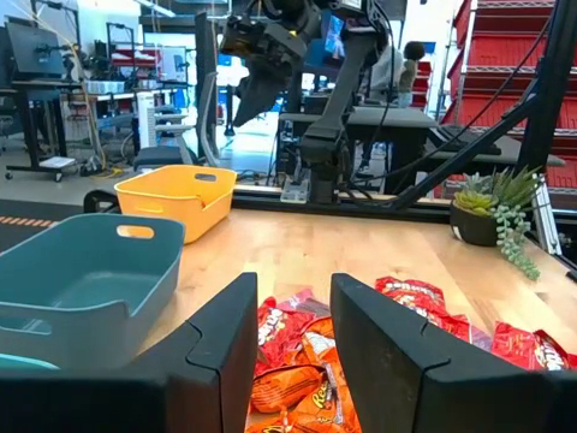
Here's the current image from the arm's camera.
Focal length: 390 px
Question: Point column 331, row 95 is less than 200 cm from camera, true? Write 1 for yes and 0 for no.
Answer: 1

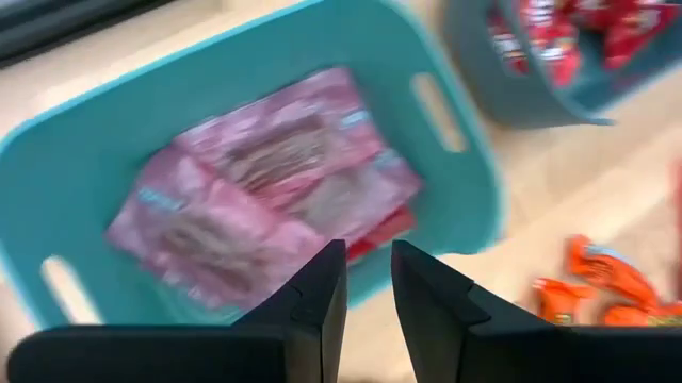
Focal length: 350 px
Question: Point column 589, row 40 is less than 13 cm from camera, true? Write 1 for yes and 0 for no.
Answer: 0

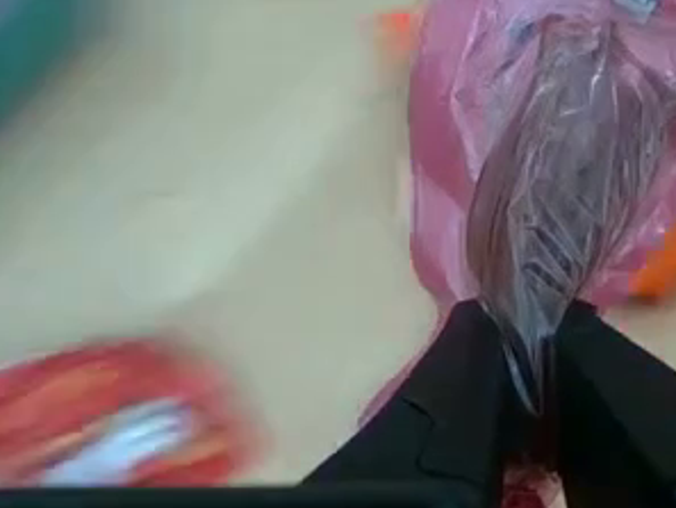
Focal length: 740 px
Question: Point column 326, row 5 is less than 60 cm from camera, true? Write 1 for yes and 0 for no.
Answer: 1

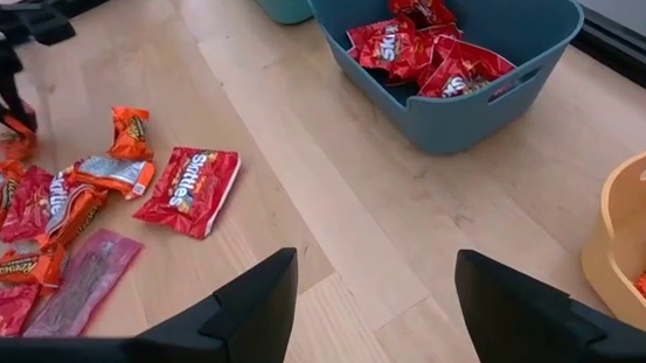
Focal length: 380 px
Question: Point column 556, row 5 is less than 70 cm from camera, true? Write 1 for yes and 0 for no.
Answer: 1

